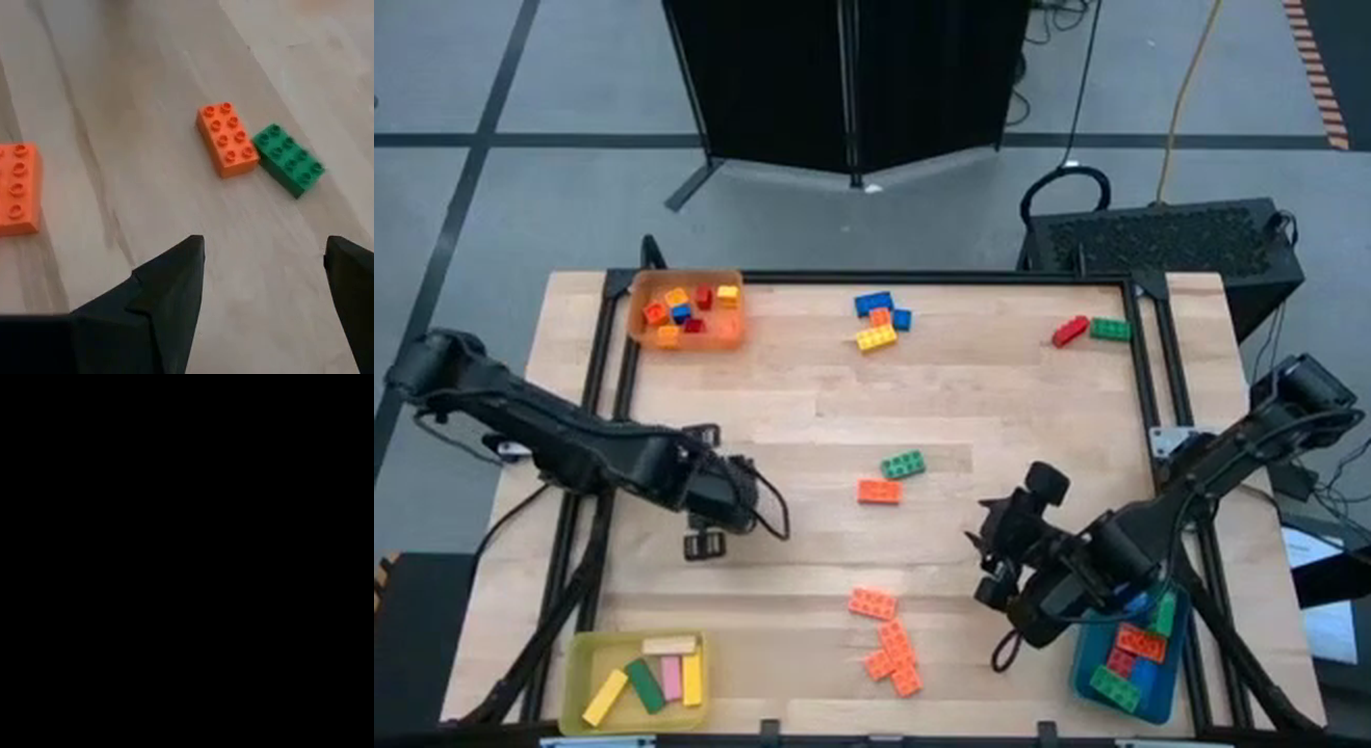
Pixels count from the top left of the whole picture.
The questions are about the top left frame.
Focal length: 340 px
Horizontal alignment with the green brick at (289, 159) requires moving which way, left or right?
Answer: right
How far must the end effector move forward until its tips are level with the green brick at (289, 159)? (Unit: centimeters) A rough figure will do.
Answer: approx. 18 centimeters
